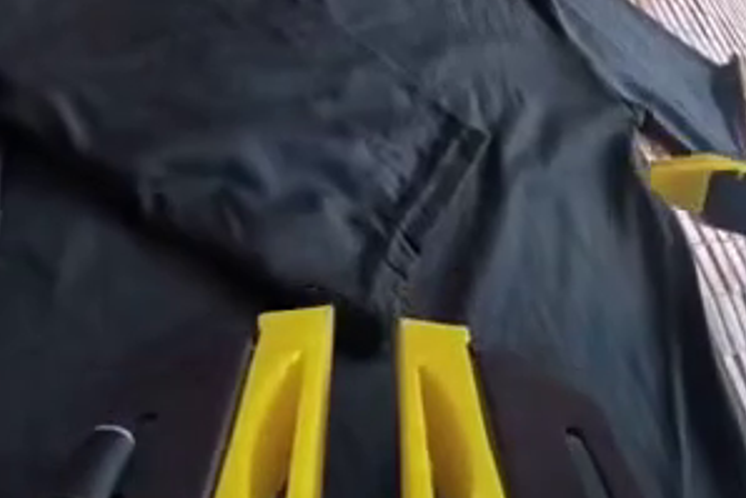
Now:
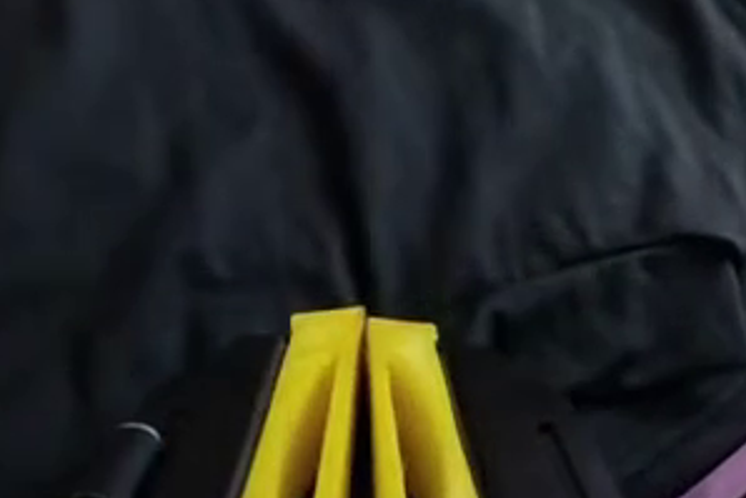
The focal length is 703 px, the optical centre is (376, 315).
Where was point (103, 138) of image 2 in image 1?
out of view
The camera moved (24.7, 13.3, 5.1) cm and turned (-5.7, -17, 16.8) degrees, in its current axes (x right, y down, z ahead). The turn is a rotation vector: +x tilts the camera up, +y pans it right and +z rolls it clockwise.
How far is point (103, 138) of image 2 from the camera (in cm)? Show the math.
Match in image 1: out of view, so can't triangulate
Depth ~ 20.8 cm
